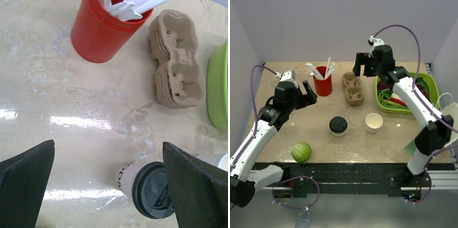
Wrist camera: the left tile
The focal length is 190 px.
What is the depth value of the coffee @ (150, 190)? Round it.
Approx. 29 cm.

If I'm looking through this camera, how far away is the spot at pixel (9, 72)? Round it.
Approx. 34 cm.

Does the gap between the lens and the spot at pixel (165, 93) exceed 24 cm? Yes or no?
Yes.

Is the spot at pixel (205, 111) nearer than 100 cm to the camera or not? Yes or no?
Yes.

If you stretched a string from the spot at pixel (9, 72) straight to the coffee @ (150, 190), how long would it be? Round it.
Approx. 32 cm.

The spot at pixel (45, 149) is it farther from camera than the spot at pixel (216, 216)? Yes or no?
Yes.

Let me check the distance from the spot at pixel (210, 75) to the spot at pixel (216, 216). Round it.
Approx. 51 cm.

